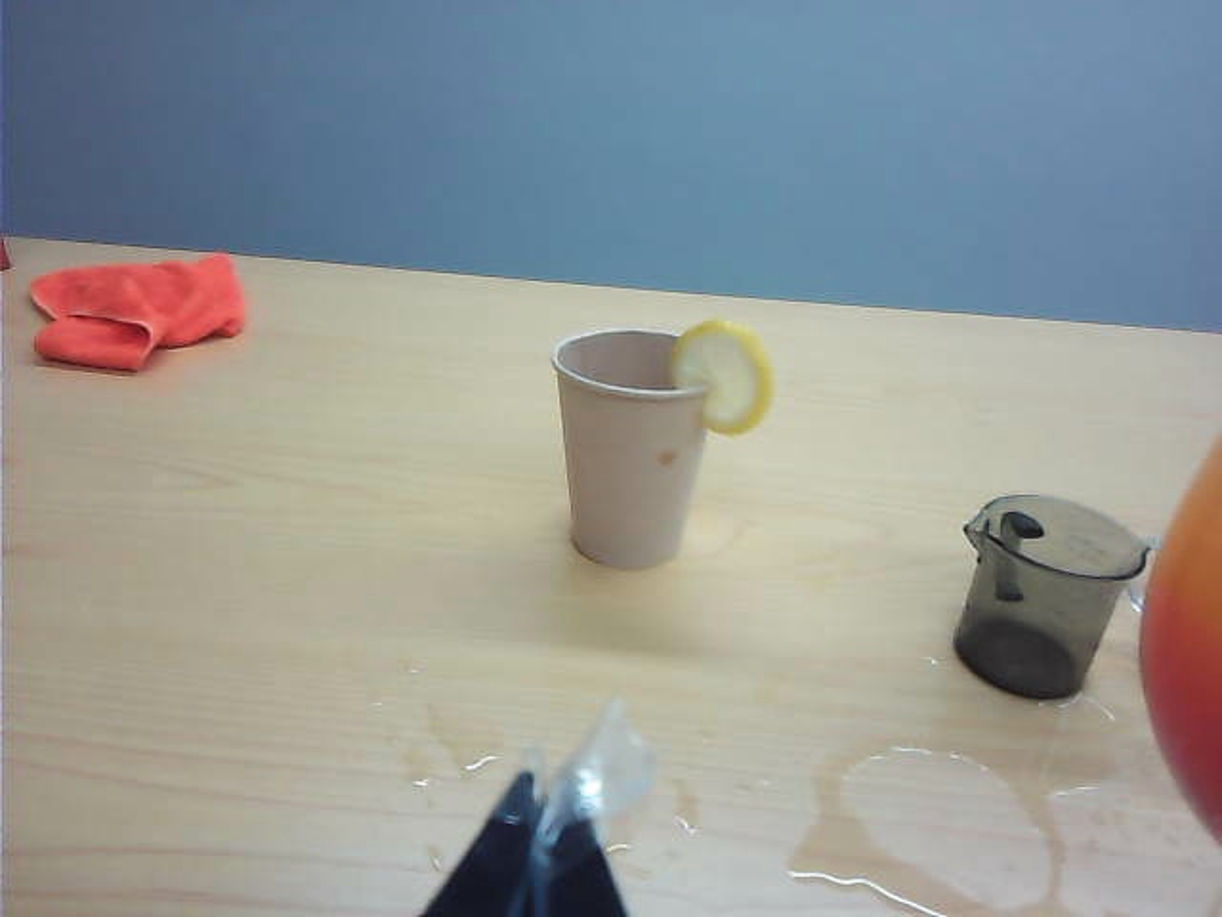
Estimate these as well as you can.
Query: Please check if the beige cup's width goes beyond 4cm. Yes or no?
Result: yes
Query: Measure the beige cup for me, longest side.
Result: around 11.0cm
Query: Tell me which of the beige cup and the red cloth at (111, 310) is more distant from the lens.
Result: the red cloth
